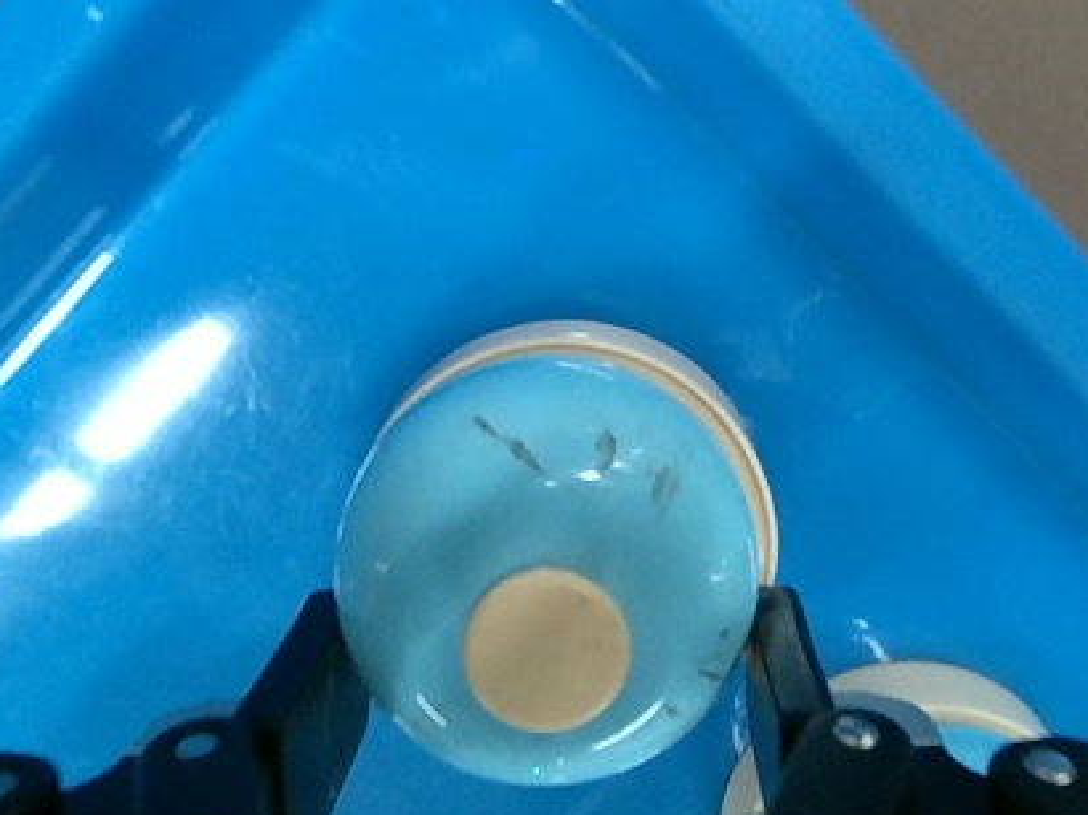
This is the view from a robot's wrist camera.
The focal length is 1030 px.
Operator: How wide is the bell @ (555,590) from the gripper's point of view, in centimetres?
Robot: ~5.5 cm
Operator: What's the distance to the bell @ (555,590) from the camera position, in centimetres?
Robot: ~12.3 cm
